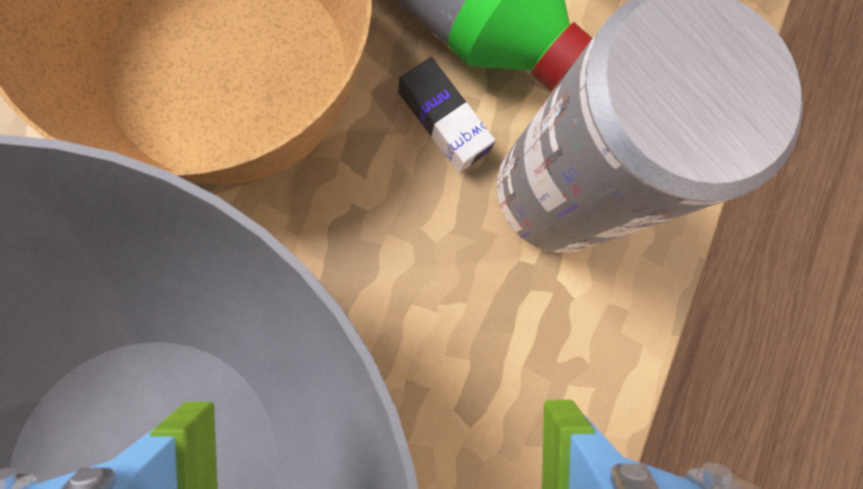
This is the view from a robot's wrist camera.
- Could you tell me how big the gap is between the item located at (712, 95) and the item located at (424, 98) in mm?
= 8
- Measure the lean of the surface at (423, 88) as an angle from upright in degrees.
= 90
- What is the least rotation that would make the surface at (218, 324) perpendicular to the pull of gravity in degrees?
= 42
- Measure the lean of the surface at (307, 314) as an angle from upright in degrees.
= 27
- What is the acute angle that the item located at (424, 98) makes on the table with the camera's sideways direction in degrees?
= 53
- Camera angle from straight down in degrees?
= 10
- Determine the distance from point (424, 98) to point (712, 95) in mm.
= 134
